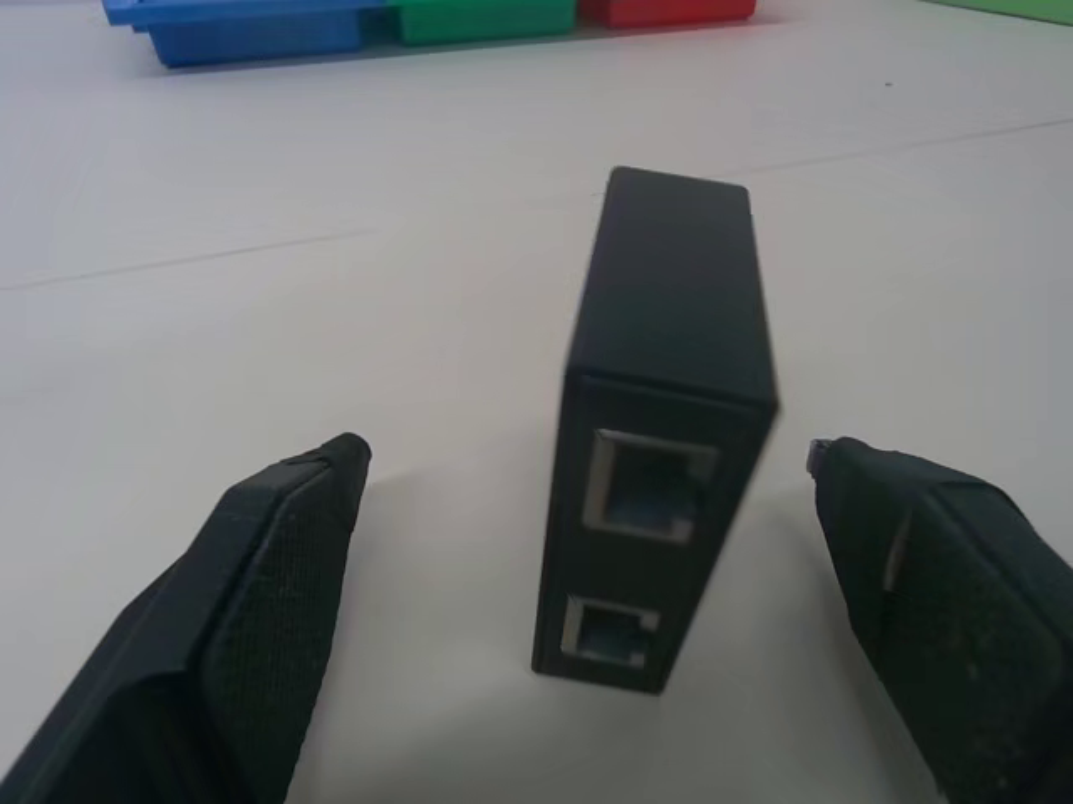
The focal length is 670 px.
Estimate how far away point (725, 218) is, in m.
0.09
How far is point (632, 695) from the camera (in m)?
0.09
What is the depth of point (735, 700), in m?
0.09
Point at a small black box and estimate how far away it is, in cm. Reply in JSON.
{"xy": [664, 436], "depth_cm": 6.5}
